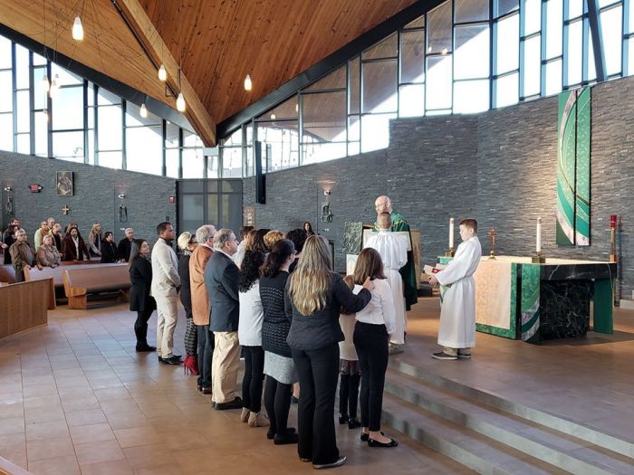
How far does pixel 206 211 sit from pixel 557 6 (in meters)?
11.6

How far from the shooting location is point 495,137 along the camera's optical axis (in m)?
12.4

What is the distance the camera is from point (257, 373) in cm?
481

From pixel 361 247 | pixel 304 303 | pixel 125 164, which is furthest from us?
pixel 125 164

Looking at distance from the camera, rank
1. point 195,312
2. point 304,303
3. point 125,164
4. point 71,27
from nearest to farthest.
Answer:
point 304,303 < point 195,312 < point 71,27 < point 125,164

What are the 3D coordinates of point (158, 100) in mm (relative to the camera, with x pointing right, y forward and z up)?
(-4603, 17781, 3983)

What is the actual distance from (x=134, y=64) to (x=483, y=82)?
308 inches

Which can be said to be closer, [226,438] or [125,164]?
[226,438]

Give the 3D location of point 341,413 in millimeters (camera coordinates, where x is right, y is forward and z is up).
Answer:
(197, 4840, -1393)

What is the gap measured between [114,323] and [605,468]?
7.87m

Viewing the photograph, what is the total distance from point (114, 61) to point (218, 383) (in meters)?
11.8

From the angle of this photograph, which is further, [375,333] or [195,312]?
[195,312]

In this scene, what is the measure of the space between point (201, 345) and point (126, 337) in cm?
294

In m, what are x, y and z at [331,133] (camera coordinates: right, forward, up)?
(0.40, 16.14, 2.75)

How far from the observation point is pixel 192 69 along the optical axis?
13898 mm

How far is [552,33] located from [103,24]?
28.0 feet

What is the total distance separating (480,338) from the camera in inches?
274

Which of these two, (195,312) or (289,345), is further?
(195,312)

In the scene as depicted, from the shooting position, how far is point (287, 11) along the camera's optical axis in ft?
43.3

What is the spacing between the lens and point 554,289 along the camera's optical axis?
266 inches

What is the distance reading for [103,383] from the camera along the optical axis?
612 cm

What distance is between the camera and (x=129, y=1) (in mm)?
10328

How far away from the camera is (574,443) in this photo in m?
3.87
